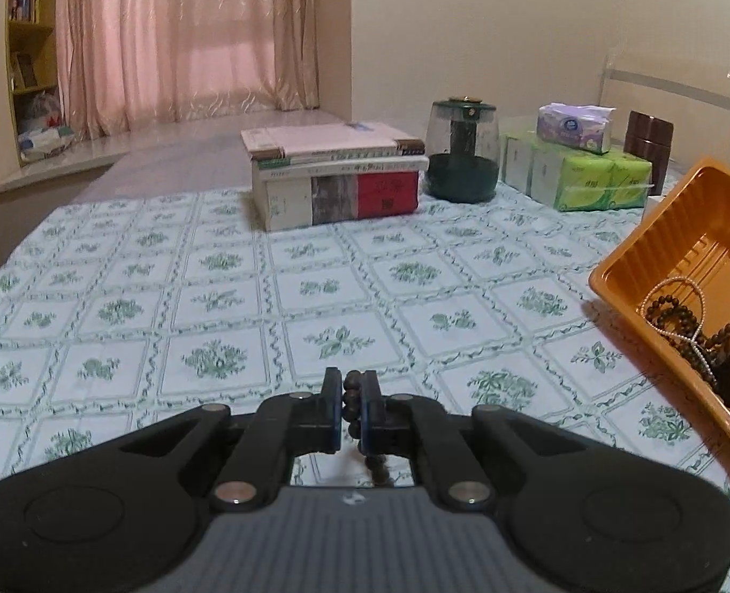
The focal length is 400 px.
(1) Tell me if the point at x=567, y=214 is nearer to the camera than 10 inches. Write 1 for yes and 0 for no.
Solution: 0
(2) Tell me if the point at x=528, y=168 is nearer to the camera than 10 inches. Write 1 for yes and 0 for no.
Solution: 0
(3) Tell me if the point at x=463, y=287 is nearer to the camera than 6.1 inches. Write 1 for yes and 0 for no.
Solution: 0
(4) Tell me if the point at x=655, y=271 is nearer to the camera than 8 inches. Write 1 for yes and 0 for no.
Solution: 0
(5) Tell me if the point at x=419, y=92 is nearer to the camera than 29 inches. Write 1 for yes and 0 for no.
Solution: 0
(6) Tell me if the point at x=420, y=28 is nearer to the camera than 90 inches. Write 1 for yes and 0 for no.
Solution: 1
